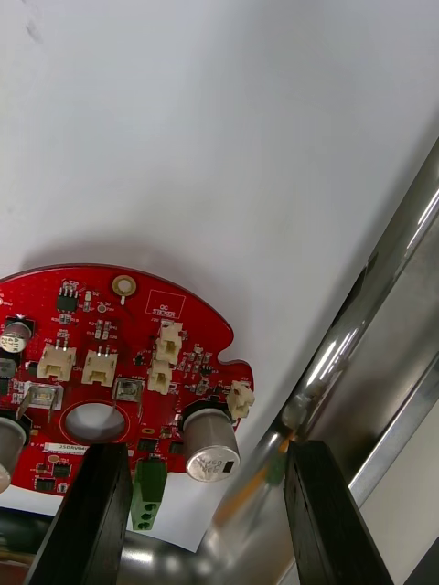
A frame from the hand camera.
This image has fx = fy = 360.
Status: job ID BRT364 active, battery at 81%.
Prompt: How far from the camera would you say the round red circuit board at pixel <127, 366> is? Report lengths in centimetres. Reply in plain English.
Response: Judging by eye, the round red circuit board at pixel <127, 366> is 10.3 centimeters from the camera.

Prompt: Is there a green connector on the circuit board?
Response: Yes, there is a green connector at the board's lower edge.

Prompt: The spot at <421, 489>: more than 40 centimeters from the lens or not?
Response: nope

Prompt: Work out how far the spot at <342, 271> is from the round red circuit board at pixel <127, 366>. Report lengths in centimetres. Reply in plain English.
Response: From the spot at <342, 271> to the round red circuit board at pixel <127, 366> it is 7.5 centimeters.

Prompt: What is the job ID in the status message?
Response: The job ID is BRT364.

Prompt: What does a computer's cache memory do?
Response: It keeps frequently used data close to the processor so it can be reached quickly.

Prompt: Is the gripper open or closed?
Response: The gripper is open.

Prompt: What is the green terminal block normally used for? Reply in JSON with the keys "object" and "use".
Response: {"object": "green terminal block", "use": "connecting wires to a circuit board"}

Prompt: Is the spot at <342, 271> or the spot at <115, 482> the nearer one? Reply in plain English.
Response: Between the spot at <342, 271> and the spot at <115, 482>, the one that comes first in depth is the spot at <115, 482>.

